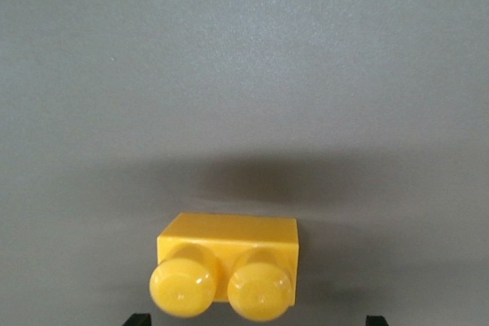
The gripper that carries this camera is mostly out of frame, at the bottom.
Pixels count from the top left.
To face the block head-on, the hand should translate 1.0 centimeters to the left and 2.9 centimeters up.
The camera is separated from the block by 16.1 centimeters.
